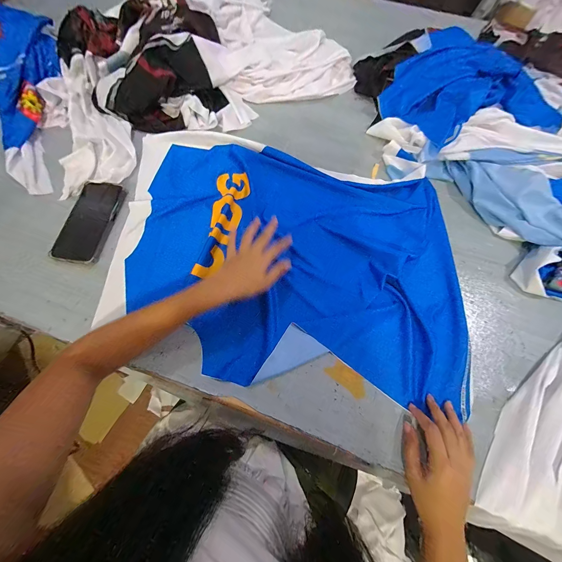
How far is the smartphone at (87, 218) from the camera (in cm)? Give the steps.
Opposite edges: (108, 183), (70, 262)
True size across the line of sight ~ 16.5 cm
Size in the image = sqrt((108 - 70)**2 + (262 - 183)**2) = 88 px
Focal length ~ 250 px
Depth = focal length * true size / size in the image = 250 * 16.5 / 88 = 46.9 cm
